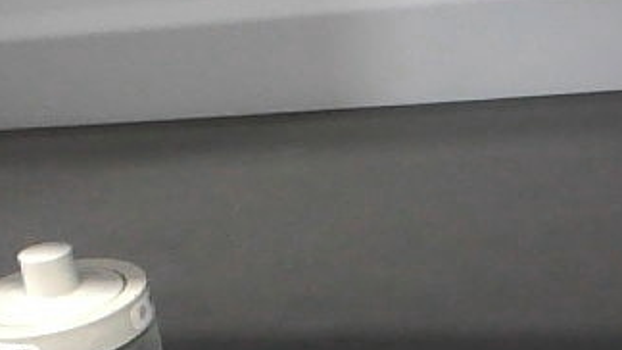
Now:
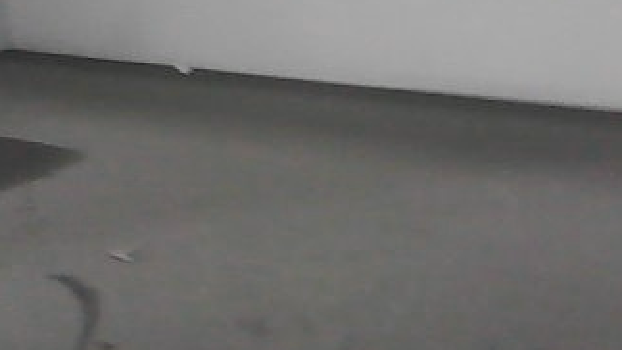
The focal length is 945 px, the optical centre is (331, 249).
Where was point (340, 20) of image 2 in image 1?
[23, 76]
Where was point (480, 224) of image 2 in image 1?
[137, 191]
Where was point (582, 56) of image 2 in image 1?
[212, 78]
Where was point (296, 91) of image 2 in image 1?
out of view
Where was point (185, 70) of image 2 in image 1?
out of view
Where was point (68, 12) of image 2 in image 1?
out of view
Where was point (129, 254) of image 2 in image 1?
out of view
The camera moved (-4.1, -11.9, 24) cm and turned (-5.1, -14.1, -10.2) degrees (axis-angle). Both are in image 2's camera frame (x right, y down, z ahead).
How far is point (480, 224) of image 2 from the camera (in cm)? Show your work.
Match in image 1: (137, 191)
Lens distortion: small
Corrected for the turn = (137, 191) rotated by (5.1, 14.1, 10.2) degrees = (391, 95)
Parallax in y = 95 − 224 = -129 px
Pixels from centre = 95 − 249 = -154 px
Depth = (focal length × move down − pixels from centre × move ahead) ÷ parallax = (945 × (-11.9) − (-154) × 24) ÷ (-129) = (-11245.5 − (-3696)) ÷ (-129) = -7549.5 ÷ (-129) = 58.5 cm
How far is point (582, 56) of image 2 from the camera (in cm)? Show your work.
Match in image 1: (212, 78)
Lens distortion: small
Corrected for the turn = (212, 78) rotated by (5.1, 14.1, 10.2) degrees = (485, -9)
Parallax in x = 485 − 582 = -97 px
Pixels from centre = 485 − 331 = 154 px
Depth = (focal length × move right − pixels from centre × move ahead) ÷ parallax = (945 × (-4.1) − 154 × 24) ÷ (-97) = (-3874.5 − 3696) ÷ (-97) = -7570.5 ÷ (-97) = 78.0 cm
